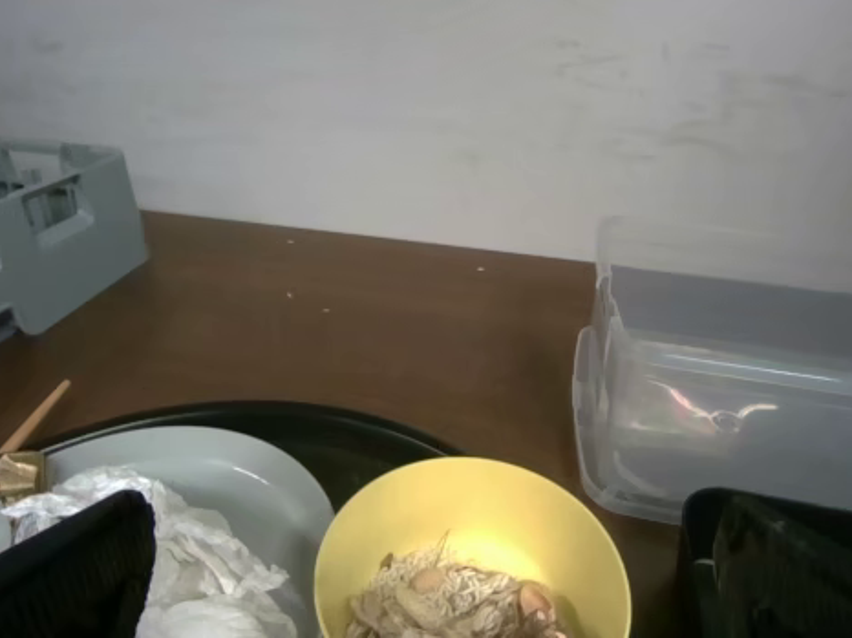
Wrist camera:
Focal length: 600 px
Which side should I shove the pale plate at (231,474) from, right or left, so it slides out of the frame across the closer side edge?
Right.

Suppose the pale plate at (231,474) and a cup placed at the exact middle of the image trade positions. Which way does the pale plate at (231,474) travel, right or left?
Right.

